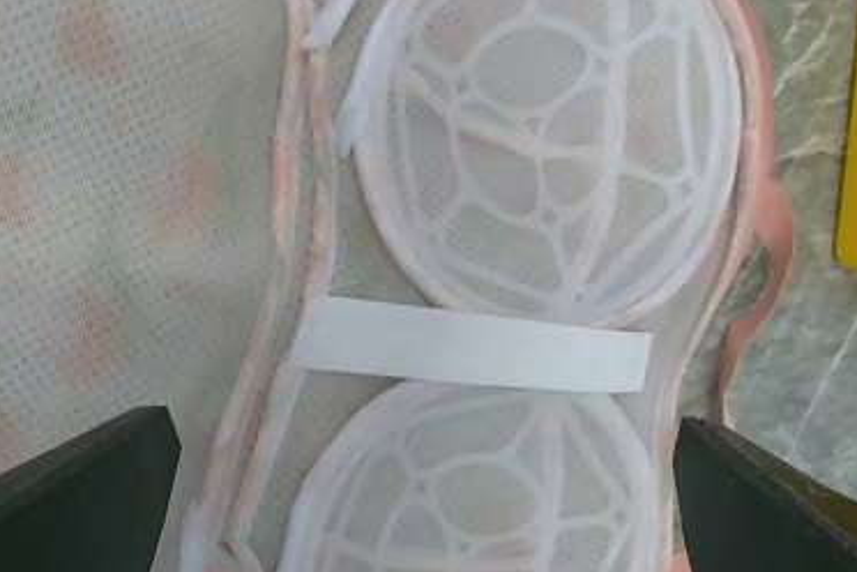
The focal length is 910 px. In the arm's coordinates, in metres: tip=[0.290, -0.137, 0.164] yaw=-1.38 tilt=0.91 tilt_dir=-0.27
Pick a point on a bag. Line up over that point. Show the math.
Bag: pixel (402, 204)
Where the gripper would land: (202, 339)
Offset right in the picture ≈ 0.059 m
Offset up in the picture ≈ 0.043 m
Picture right, in the arm's axes = (cos(yaw), sin(yaw)) = (cos(-1.38), sin(-1.38)) = (0.190, -0.982)
Picture up, in the arm's axes = (-sin(yaw), cos(yaw)) = (0.982, 0.190)
Move = offset right * picture right + offset up * picture up = 0.059 * (0.190, -0.982) + 0.043 * (0.982, 0.190) = (0.053, -0.050) m
New position = tip + move = (0.290, -0.137) + (0.053, -0.050) = (0.343, -0.187) m
Length of the move = sqrt(0.053^2 + (-0.050)^2) = 0.073 m
Lined up before moving (within 0.02 m)? 0.073 >= 0.02, so no
